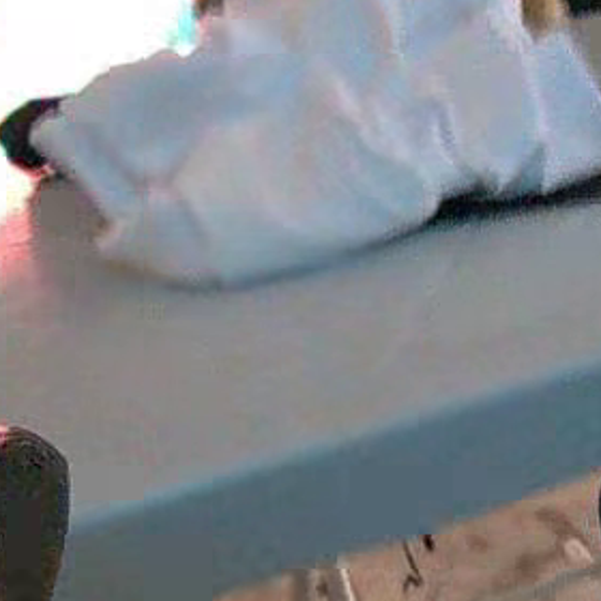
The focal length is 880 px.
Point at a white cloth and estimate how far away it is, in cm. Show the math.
Position in the image: (370, 82)
Endpoints: (77, 180), (531, 37)
Apparent size = √((531 − 77)² + (180 − 37)²) = 476 px
Actual size ≈ 20.1 cm
Depth = focal length × actual size ÷ apparent size = 880 × 20.1 ÷ 476 = 37.2 cm
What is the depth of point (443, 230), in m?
0.324
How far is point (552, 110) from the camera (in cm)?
34.6
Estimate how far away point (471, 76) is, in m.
0.352
